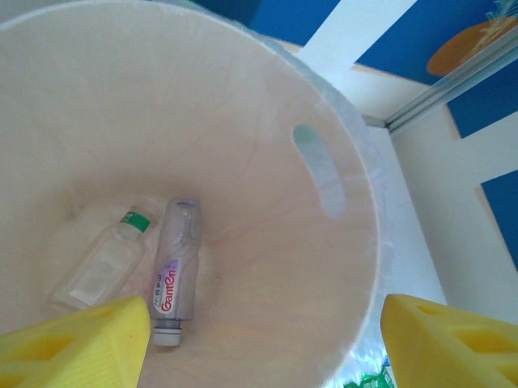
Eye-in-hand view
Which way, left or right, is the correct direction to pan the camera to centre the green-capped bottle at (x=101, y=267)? Left
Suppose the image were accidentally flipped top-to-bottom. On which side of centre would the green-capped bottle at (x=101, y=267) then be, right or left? Left
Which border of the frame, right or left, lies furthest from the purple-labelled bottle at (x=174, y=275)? Right
